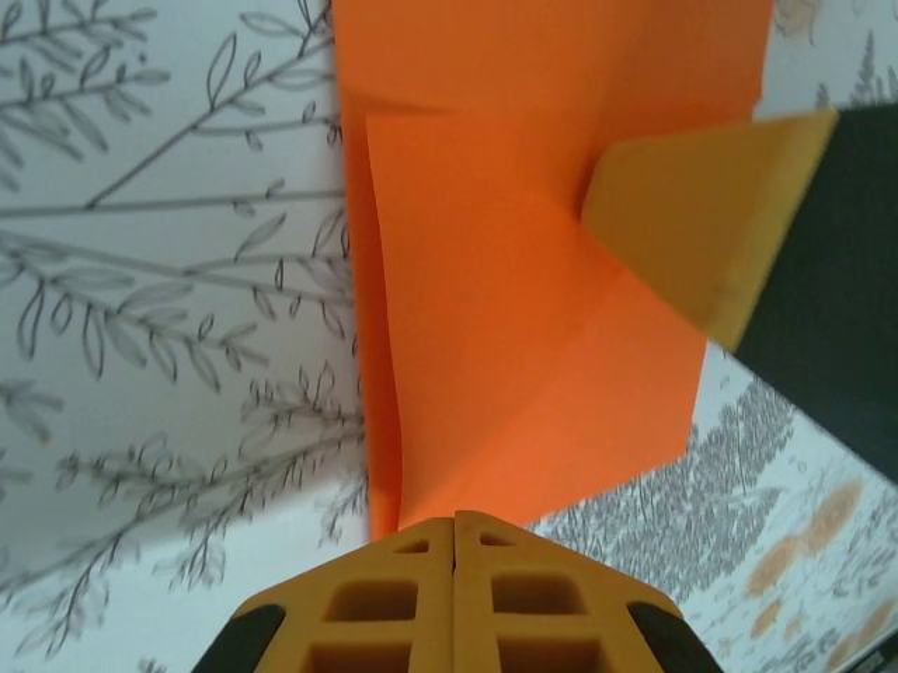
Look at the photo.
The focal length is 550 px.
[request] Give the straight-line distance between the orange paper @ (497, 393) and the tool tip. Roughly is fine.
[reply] About 32 millimetres from the orange paper @ (497, 393).
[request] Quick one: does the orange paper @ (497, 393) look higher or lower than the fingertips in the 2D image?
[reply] In the 2D image, the orange paper @ (497, 393) appears higher than the fingertips.
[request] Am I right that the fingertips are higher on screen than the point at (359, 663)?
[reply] Yes.
